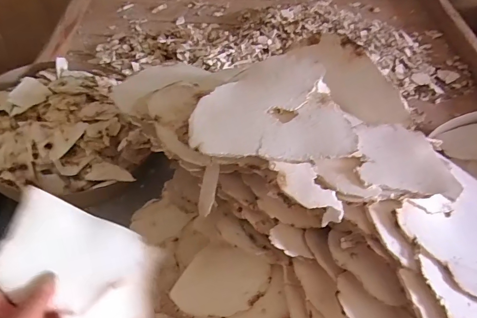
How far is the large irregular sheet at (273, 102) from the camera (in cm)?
35.3
